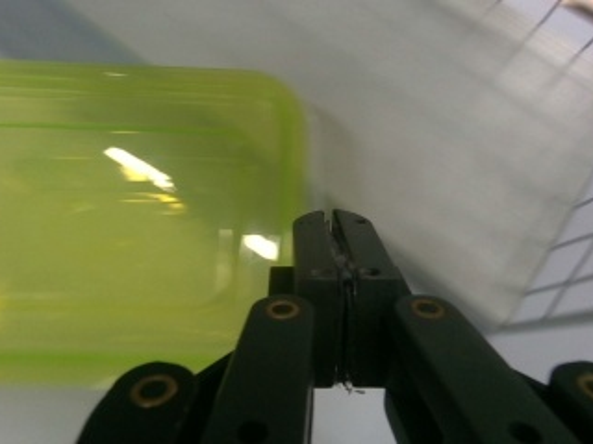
Prompt: As seen in the photo, which lies farther from the camera: the spot at pixel (592, 56) or the spot at pixel (380, 352)?
Response: spot at pixel (592, 56)

Prompt: what is distance of the spot at pixel (134, 215) to the camera
Measure in centimeters. Number only.
Response: 15.4

Prompt: Who's farther from the camera here, the spot at pixel (89, 246) or the spot at pixel (399, 169)?
Response: spot at pixel (399, 169)

Prompt: Along the viewing direction, how far away is the spot at pixel (492, 93), in centimeters? Number only.
Response: 20.2

